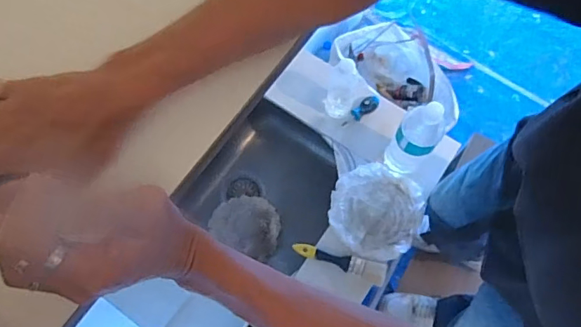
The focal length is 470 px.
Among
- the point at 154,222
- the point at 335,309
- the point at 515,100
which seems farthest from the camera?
the point at 515,100

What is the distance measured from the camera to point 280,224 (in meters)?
1.256

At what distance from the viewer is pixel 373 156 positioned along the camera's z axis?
1.013 meters

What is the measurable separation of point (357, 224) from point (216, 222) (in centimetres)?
42.8

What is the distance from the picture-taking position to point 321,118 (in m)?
1.045

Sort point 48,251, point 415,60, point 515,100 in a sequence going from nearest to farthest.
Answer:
point 48,251 → point 415,60 → point 515,100

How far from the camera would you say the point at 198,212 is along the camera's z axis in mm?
1218

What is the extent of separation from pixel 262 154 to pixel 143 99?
0.888m

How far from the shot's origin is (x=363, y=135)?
102.7 cm

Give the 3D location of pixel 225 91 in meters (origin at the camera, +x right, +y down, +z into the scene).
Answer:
(-0.052, -0.058, 0.380)

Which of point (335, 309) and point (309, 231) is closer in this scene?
point (335, 309)

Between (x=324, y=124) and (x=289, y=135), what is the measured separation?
21.0 centimetres

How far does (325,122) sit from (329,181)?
26.5cm

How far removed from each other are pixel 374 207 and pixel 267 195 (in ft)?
1.215

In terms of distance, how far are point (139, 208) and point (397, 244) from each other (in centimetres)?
72.6

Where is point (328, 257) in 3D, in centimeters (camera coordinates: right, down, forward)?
(7.6, 18.7, 93.4)

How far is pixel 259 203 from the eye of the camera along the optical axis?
49.36 inches

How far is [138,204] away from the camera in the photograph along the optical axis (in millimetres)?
289

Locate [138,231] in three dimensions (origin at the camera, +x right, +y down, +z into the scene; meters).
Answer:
(-0.092, 0.041, 0.285)

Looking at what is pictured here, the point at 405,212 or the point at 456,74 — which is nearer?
the point at 405,212

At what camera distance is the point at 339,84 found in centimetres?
103.7

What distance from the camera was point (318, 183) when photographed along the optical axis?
1.264m

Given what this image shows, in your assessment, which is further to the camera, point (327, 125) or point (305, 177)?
point (305, 177)
